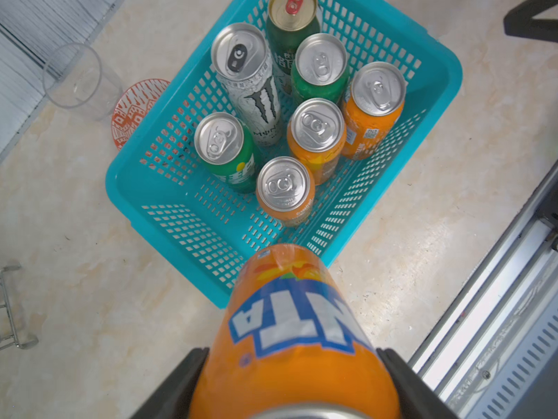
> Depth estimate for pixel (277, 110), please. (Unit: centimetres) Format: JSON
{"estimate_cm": 29.4}
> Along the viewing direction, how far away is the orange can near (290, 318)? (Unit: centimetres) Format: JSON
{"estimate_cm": 7.0}
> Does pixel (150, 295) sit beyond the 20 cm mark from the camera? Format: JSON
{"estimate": true}
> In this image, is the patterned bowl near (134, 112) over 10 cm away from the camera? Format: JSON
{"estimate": true}
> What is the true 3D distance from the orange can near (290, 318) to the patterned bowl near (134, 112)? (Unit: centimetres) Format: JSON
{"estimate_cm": 39.0}
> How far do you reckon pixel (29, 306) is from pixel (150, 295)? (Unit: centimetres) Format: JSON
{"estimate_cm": 20.5}
